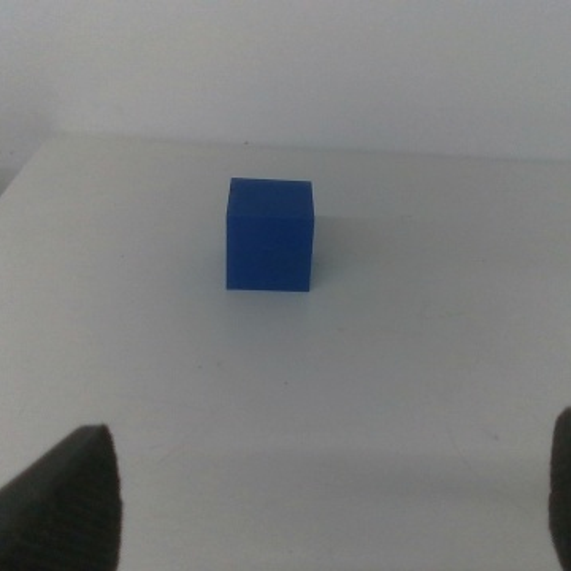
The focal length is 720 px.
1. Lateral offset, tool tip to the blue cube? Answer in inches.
left 1.2 in
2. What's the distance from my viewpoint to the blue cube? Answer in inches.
approx. 16.3 in
